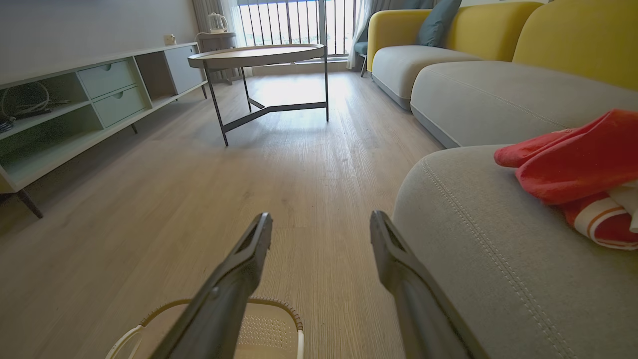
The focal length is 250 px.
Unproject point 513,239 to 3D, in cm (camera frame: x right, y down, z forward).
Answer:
(21.9, 6.9, 27.1)

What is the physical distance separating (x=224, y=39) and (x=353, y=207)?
9.401 ft

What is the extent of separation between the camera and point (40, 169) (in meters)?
0.957

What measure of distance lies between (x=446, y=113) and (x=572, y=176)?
0.962 m

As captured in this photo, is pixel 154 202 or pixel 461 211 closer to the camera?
pixel 461 211

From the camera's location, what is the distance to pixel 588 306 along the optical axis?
18.8cm

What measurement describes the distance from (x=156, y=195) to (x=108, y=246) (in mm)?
289

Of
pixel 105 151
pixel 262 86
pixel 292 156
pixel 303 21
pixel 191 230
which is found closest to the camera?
pixel 191 230

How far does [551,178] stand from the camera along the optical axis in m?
0.273

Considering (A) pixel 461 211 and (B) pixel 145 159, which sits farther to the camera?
(B) pixel 145 159

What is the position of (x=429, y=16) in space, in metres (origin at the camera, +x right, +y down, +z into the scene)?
(1.017, -1.473, 2.210)

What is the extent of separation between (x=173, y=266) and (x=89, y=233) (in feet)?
1.440

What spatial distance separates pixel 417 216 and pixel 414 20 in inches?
101.46

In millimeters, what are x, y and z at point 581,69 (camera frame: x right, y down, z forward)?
(1135, -470, 1002)

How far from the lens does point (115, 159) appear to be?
1394 millimetres

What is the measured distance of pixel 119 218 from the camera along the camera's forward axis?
94.0 centimetres

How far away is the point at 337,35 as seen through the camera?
3.385m

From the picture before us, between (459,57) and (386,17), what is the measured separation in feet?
3.876

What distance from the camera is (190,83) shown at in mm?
2087

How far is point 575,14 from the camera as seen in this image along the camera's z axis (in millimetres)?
1020

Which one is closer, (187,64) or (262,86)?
(187,64)

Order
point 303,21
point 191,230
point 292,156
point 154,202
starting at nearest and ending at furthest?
1. point 191,230
2. point 154,202
3. point 292,156
4. point 303,21

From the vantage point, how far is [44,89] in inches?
42.91
